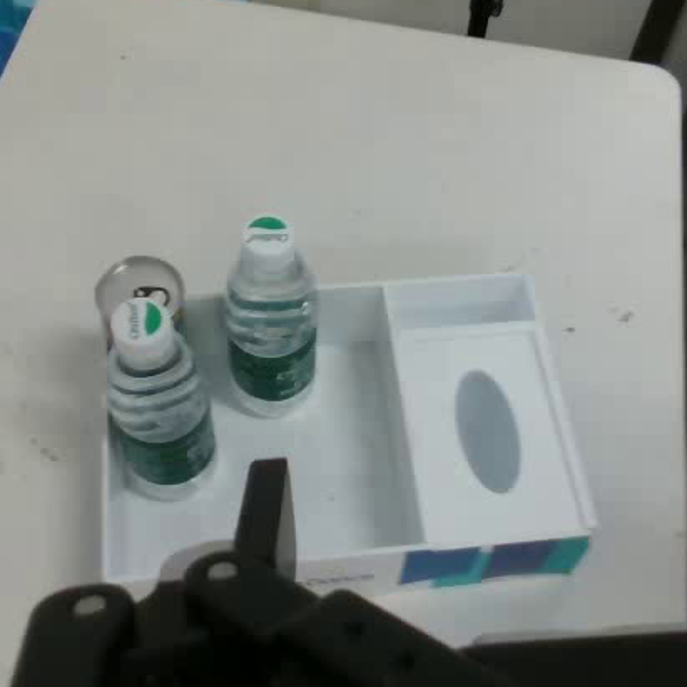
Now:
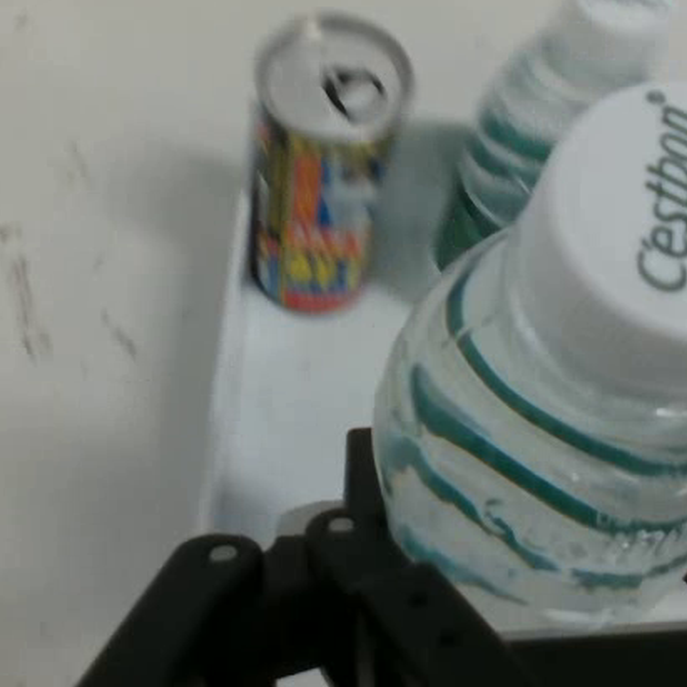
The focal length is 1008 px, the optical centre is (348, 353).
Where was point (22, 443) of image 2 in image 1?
out of view
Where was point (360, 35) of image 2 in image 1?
[151, 266]
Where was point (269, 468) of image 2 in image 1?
[148, 516]
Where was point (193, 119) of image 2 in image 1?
[75, 304]
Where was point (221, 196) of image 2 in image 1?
[99, 351]
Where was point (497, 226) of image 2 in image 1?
[250, 353]
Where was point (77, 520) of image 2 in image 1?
[34, 567]
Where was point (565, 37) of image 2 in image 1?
[250, 260]
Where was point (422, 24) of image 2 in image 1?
[218, 216]
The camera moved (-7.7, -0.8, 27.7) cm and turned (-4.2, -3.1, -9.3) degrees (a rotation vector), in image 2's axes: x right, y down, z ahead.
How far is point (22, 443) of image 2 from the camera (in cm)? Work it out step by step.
In image 1: out of view, so can't triangulate
Depth ~ 41.8 cm
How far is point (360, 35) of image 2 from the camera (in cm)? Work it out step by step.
In image 1: (151, 266)
Lens distortion: small
Corrected for the turn = (151, 266) rotated by (4.2, 3.1, 9.3) degrees = (228, 166)
Disparity in x = 228 - 360 = -132 px
Pixels from centre = 228 - 348 = -120 px
Depth = (focal length * move right - pixels from centre * move ahead) / disparity = (1008 * (-7.7) - (-120) * 27.7) / (-132) = (-7761.6 - (-3324)) / (-132) = -4437.6 / (-132) = 33.6 cm
